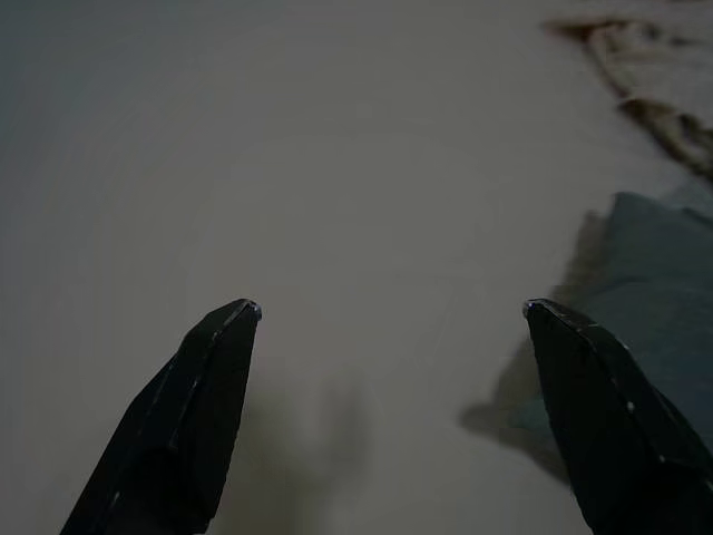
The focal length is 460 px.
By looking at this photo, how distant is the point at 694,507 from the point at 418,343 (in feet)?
1.070

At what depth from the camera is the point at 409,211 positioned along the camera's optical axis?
1.549ft

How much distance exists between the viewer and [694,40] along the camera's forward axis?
2.076ft

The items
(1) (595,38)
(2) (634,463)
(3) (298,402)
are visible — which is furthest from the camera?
(1) (595,38)

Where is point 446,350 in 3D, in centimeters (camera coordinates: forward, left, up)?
(38.9, -7.0, -6.9)

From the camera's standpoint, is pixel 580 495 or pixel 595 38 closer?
pixel 580 495

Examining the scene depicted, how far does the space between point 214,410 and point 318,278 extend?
33.8cm

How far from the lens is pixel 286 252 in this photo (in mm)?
432

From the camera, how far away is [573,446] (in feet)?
0.289

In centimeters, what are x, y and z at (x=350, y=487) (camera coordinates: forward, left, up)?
(32.6, 0.9, -15.5)

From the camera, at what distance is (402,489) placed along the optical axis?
1.074 ft

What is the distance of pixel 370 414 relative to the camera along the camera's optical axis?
1.165ft

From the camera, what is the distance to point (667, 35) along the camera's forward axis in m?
0.643

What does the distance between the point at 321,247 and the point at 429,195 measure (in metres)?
0.133

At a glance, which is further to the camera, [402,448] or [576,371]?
[402,448]

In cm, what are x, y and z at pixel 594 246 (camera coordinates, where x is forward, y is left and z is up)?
(46.7, -23.5, 2.2)

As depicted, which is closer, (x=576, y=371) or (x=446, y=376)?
(x=576, y=371)

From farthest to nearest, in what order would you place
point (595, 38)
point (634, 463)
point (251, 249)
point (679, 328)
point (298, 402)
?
point (595, 38)
point (251, 249)
point (298, 402)
point (679, 328)
point (634, 463)

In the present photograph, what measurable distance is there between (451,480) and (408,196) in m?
0.274

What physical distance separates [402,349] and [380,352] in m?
0.019

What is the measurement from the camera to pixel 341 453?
0.338m

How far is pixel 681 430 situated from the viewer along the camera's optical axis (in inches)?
2.71

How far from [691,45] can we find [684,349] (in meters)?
0.558
